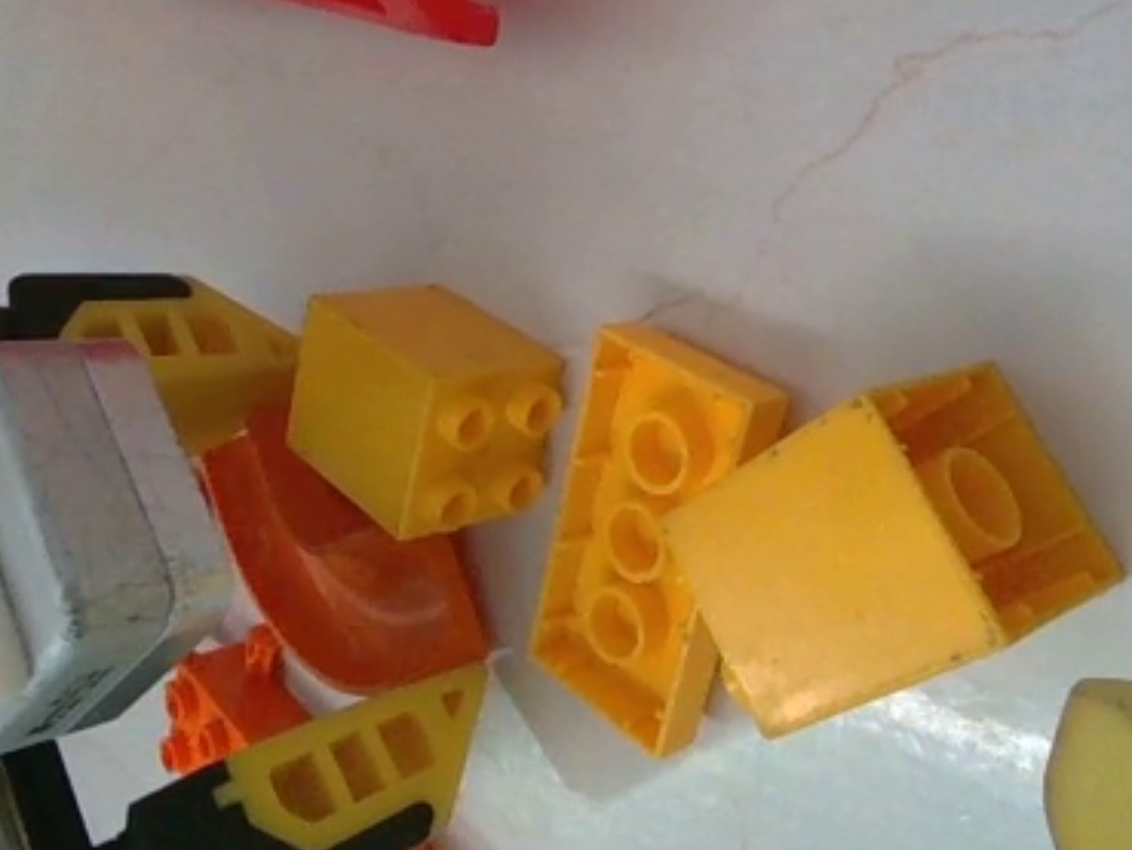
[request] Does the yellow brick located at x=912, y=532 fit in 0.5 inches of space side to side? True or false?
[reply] false
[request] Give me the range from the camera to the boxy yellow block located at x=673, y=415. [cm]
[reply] 18.7 centimeters
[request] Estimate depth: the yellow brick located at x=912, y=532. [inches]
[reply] 5.3 inches
